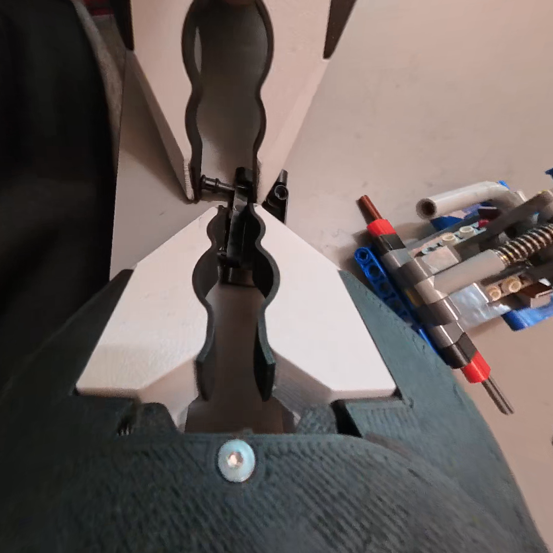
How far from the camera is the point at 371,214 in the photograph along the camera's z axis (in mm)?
159

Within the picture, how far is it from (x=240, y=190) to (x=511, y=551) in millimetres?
135

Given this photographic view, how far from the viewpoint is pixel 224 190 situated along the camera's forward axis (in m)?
0.15

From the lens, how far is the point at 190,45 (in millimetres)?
112

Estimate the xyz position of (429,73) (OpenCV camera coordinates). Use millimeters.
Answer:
(87, -118, 183)

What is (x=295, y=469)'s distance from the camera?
54 mm

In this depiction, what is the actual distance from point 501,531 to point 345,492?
23mm

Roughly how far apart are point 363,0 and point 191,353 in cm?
22.8

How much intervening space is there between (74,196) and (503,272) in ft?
0.62

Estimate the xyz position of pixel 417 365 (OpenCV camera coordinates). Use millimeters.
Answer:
(29, 18, 75)

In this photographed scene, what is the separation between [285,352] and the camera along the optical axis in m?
0.07

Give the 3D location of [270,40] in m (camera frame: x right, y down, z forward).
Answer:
(-0.002, -0.088, 0.109)

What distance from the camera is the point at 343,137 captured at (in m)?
0.17

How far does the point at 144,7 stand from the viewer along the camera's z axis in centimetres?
9.6

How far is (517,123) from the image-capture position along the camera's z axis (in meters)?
0.19

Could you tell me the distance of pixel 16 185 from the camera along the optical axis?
0.405 feet
